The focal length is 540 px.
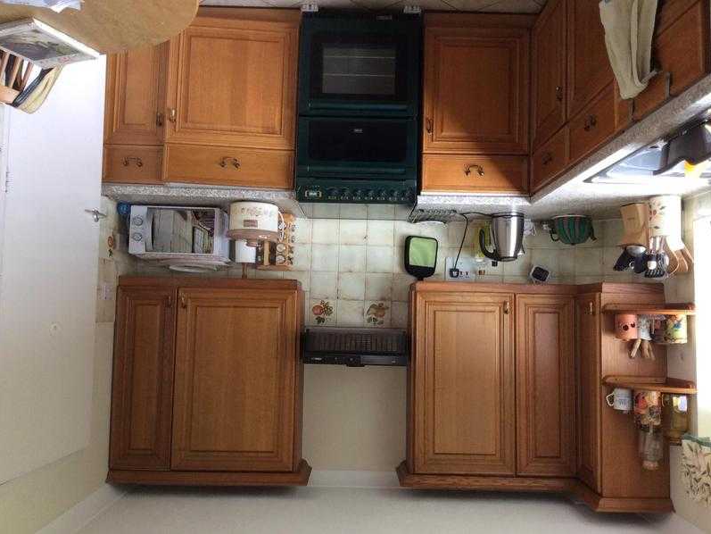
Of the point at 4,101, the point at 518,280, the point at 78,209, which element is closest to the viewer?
the point at 4,101

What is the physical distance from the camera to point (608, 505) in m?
2.09

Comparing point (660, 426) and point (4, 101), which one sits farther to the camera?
point (660, 426)

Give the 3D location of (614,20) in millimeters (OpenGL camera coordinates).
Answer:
(670, 639, -1394)

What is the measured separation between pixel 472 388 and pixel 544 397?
0.32m

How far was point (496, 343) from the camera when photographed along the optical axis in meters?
2.37

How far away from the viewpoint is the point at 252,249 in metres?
2.62

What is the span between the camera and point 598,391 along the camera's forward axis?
2163 millimetres

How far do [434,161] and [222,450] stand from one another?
5.01 feet

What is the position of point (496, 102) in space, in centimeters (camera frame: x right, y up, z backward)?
(60, 69, -227)

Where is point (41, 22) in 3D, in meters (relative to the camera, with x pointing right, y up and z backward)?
(-0.60, 0.46, -1.02)

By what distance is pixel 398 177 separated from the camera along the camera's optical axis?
2271 millimetres

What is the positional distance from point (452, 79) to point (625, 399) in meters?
1.47

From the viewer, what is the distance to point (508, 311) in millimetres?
2386

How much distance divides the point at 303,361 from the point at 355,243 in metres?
0.70

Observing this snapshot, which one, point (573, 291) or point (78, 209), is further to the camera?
point (573, 291)

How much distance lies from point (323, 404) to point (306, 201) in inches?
41.0

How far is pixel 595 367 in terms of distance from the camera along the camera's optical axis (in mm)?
2198

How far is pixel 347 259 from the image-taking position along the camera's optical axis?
108 inches

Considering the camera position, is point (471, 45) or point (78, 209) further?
point (471, 45)

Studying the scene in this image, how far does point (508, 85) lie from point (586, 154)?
69 cm

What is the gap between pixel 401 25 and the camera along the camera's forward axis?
7.48 feet

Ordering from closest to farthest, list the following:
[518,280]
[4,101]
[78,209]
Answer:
1. [4,101]
2. [78,209]
3. [518,280]
